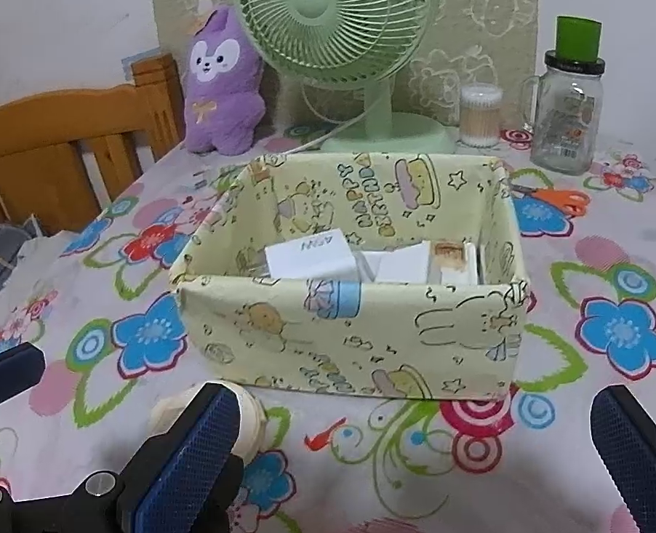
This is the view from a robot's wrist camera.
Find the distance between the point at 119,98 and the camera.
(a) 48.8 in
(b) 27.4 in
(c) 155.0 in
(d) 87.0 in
b
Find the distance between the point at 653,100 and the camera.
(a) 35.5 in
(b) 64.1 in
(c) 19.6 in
c
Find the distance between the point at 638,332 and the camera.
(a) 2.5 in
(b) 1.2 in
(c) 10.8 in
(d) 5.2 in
c
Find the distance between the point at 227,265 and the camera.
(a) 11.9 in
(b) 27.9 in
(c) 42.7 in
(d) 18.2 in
a
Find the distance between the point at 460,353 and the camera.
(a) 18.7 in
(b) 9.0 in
b
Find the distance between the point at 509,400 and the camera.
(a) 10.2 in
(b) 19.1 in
a
